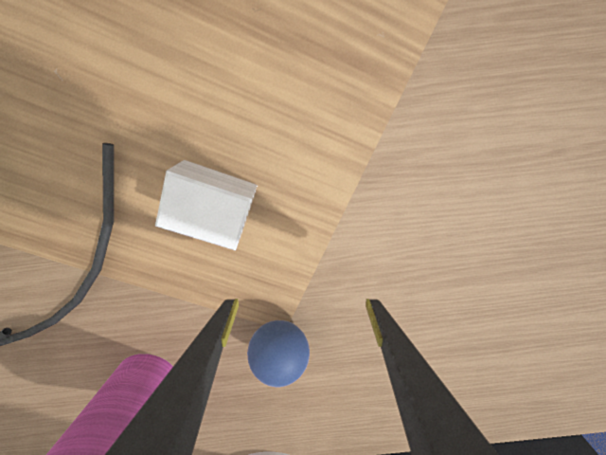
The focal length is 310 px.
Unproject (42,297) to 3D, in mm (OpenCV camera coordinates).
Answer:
(-182, 49, 218)

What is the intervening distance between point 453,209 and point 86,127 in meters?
0.226

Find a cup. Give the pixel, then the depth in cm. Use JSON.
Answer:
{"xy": [113, 407], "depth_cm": 19.4}

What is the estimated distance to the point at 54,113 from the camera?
0.567 feet

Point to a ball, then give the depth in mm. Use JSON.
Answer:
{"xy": [278, 353], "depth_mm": 196}

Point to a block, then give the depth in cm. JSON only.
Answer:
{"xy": [204, 204], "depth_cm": 16.3}

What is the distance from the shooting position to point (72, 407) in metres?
0.260

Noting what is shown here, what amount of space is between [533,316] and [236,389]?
24.2cm

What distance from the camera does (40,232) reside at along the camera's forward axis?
200mm

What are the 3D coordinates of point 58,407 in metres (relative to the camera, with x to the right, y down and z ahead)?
(-0.204, 0.149, 0.260)

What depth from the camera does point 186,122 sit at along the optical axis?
6.96 inches

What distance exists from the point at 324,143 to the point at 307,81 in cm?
3.4

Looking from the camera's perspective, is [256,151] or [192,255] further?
[192,255]

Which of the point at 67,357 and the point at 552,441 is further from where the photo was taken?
the point at 552,441

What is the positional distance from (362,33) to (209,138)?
100 millimetres

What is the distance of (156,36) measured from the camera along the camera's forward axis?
16.0 centimetres

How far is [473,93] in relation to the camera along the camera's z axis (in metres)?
0.176

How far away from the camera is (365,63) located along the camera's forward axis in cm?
16.8

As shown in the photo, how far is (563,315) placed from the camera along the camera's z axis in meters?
0.240

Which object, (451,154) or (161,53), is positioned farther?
(451,154)
